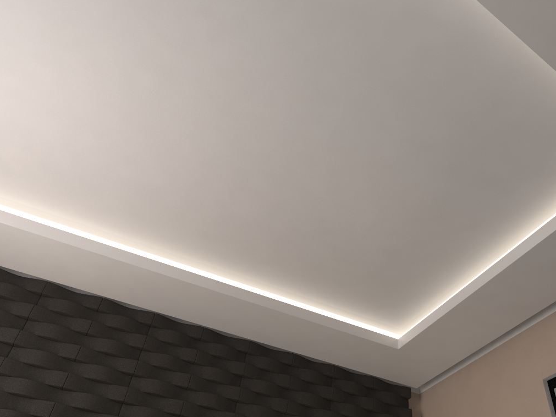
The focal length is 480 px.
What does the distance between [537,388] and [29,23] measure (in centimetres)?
375

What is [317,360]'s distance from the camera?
4336 millimetres

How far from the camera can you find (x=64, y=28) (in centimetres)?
244

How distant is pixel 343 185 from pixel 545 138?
116cm

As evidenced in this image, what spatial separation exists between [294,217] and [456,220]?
41.3 inches

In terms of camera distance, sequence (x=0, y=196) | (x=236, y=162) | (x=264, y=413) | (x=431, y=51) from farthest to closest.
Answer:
(x=264, y=413), (x=0, y=196), (x=236, y=162), (x=431, y=51)

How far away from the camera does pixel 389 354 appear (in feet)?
13.2

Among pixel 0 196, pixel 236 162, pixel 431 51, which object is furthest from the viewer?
pixel 0 196

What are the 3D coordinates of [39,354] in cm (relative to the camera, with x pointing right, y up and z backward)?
(-160, -98, -347)

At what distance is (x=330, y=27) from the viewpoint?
221cm

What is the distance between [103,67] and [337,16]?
1225 millimetres

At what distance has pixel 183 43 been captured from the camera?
94.2 inches

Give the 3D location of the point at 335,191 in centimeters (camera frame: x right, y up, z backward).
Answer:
(35, 10, -297)

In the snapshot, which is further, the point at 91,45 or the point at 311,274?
the point at 311,274

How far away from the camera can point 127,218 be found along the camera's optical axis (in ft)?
11.3

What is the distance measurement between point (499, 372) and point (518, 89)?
7.71 ft

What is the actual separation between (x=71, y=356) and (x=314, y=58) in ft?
8.73

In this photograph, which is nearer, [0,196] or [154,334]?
[0,196]

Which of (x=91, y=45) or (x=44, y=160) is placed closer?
(x=91, y=45)

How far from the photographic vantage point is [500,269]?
3.05 metres

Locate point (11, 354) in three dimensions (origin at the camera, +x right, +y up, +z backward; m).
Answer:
(-1.77, -0.97, -3.45)

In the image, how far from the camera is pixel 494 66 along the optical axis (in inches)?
87.2

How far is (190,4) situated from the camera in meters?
2.24
